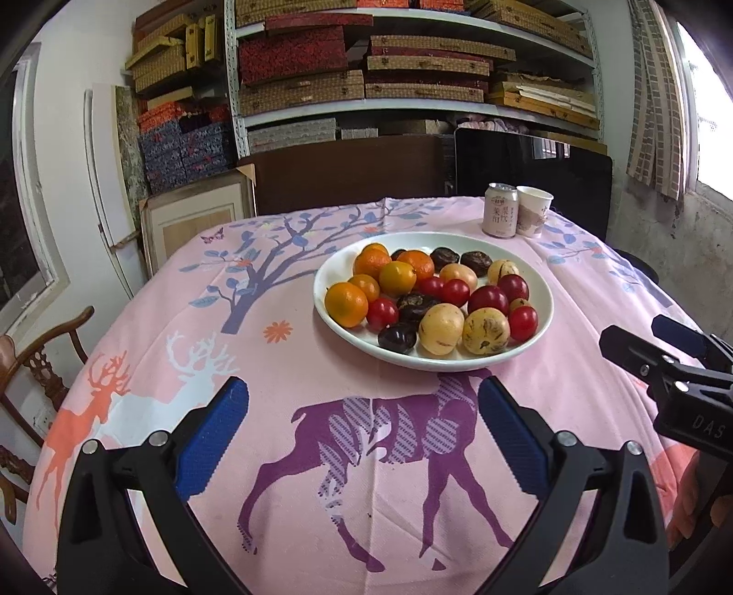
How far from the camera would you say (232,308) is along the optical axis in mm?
324

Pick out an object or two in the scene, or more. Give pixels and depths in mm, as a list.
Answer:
- white oval plate (541, 321): 221 mm
- pink cloth (284, 366): 241 mm

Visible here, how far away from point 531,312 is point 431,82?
4.048ft

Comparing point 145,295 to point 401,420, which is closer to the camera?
point 401,420

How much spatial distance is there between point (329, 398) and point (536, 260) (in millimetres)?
362

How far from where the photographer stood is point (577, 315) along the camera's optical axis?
258mm

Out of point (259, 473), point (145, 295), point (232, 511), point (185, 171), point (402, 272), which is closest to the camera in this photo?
point (232, 511)

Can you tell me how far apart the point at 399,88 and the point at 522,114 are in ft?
1.979

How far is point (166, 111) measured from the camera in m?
0.907

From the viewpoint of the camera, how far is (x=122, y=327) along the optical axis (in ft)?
0.929

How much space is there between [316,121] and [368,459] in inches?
48.66

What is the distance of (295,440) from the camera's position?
0.595ft

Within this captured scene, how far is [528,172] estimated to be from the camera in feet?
3.248

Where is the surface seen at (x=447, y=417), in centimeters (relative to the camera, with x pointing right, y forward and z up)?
(6.2, 18.8, -8.5)

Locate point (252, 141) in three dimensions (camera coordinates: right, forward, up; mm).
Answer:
(-483, 1033, 708)

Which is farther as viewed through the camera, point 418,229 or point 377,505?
point 418,229

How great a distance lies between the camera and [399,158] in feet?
3.478

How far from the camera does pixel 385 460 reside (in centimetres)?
16.6
